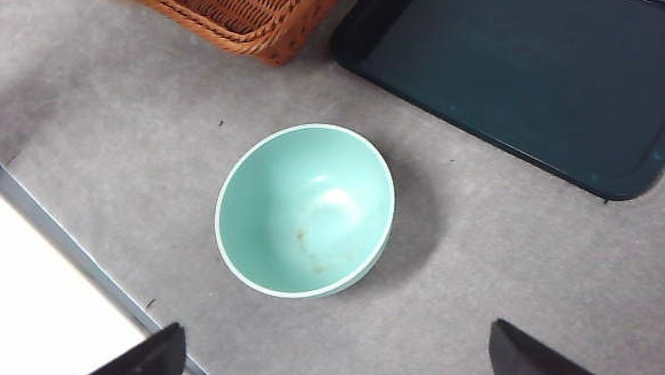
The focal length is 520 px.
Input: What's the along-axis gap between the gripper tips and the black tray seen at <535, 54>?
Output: About 29.8 cm.
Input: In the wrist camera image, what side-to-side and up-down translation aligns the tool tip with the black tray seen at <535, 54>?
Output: Just 14.7 cm to the right and 4.2 cm up.
